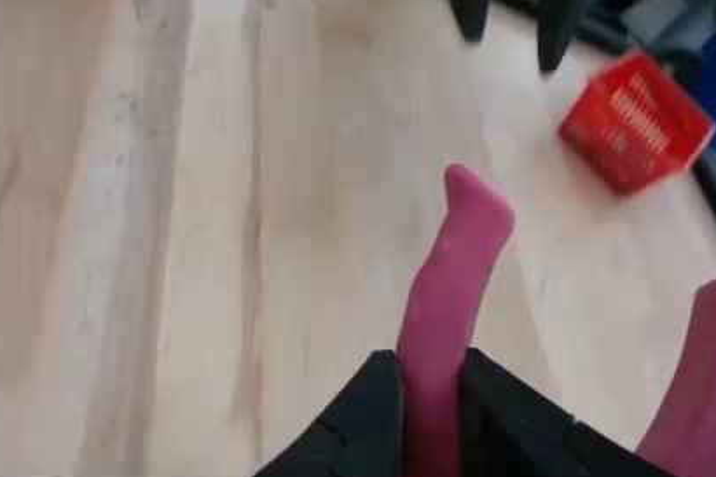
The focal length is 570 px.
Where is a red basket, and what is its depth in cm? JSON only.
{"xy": [664, 131], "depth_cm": 55.0}
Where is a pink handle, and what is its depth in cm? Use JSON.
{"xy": [449, 283], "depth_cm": 10.0}
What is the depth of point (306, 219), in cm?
32.2
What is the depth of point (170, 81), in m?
0.327
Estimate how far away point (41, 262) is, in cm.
24.0
